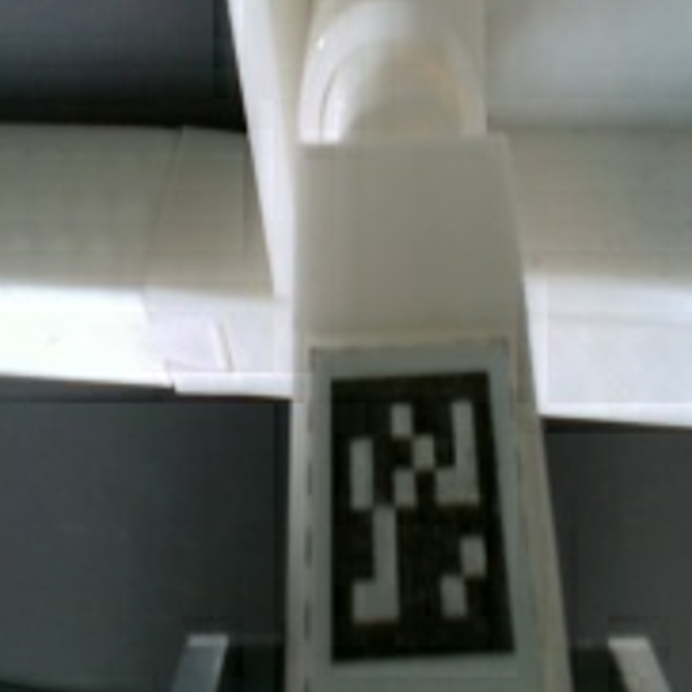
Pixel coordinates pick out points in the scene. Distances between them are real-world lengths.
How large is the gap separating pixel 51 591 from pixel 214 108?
213 millimetres

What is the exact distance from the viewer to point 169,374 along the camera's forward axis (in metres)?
0.150

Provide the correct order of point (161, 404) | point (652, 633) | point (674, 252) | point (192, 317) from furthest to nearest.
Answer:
point (652, 633)
point (161, 404)
point (192, 317)
point (674, 252)

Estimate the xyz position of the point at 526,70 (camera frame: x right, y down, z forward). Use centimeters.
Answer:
(3.9, -3.3, 12.9)

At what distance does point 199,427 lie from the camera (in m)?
0.220

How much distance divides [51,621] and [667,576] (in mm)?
294

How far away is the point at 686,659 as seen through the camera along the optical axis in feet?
0.848

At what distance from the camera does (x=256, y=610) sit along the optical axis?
0.938 feet

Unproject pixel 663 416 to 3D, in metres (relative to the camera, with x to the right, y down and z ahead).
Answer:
(0.072, 0.009, 0.134)

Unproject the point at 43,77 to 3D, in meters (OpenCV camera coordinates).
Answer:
(-0.075, -0.037, 0.153)

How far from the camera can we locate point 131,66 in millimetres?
148

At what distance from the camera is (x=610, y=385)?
13.1 centimetres

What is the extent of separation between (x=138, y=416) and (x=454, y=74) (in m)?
0.164

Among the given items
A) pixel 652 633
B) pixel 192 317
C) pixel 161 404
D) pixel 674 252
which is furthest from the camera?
pixel 652 633

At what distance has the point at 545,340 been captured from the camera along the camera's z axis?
0.416 ft

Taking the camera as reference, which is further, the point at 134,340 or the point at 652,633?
the point at 652,633

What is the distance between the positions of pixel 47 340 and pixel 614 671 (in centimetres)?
13.1

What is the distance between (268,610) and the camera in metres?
0.285

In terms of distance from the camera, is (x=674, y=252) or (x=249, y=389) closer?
(x=674, y=252)

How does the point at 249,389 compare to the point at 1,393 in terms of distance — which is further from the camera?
the point at 1,393

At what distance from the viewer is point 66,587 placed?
0.971 feet

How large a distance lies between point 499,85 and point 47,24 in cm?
10.5

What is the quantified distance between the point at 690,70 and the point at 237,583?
0.214m
